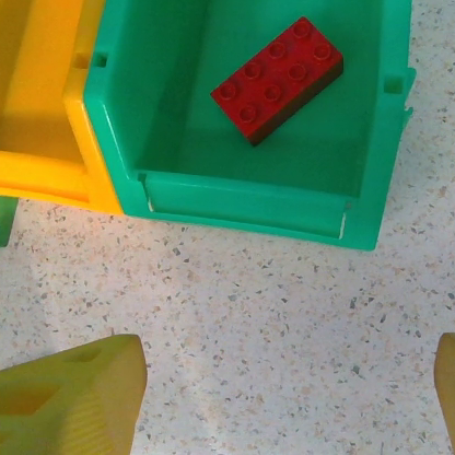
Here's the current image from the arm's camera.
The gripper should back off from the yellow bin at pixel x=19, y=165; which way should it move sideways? right
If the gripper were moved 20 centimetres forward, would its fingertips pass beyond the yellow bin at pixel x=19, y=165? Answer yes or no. yes
